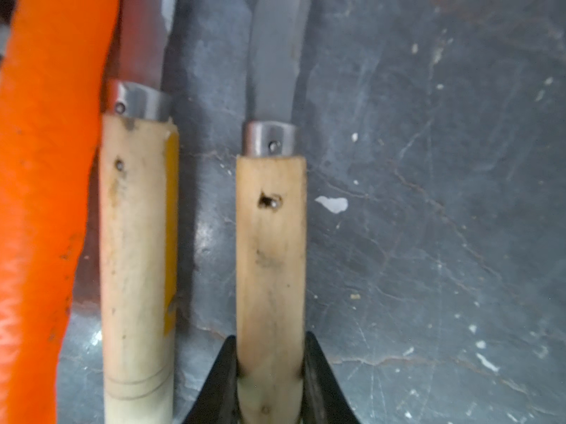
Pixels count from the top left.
Measured from the camera, pixel (x=143, y=260) is 6.8 cm away.
In this image, the depth of pixel (x=266, y=404) is roughly 7.4 cm.
In this image, the depth of pixel (x=233, y=407) is roughly 7.8 cm.
From the camera's viewpoint, the closer of pixel (x=109, y=228) and pixel (x=551, y=350) is pixel (x=109, y=228).
In camera coordinates, pixel (x=510, y=309) has a depth of 10.2 cm.
The distance between the lens and pixel (x=233, y=291) is 9.4 cm.
